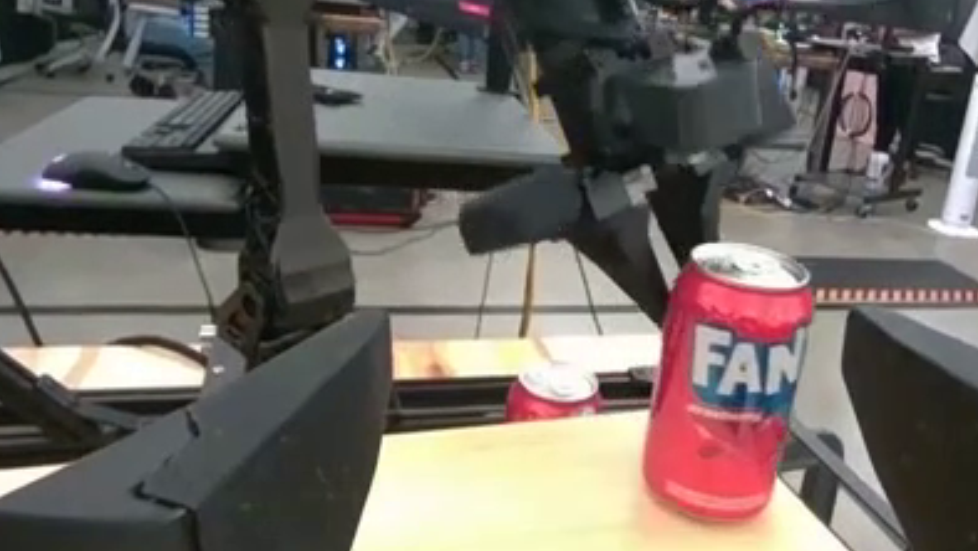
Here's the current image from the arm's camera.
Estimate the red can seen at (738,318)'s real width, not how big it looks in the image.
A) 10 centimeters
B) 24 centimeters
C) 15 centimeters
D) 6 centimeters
D) 6 centimeters
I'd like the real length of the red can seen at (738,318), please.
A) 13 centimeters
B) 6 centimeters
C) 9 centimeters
A) 13 centimeters
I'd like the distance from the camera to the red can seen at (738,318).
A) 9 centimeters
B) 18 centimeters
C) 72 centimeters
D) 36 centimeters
D) 36 centimeters
